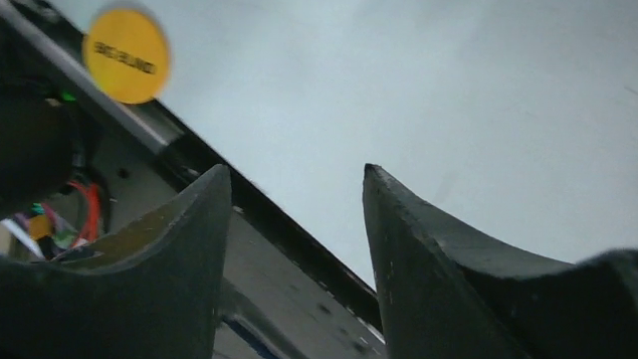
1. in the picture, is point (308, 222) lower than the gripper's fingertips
yes
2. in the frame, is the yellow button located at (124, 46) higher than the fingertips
yes
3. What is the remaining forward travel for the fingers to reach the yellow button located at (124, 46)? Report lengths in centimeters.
8.9 cm
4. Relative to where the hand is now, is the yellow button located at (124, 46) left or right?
left
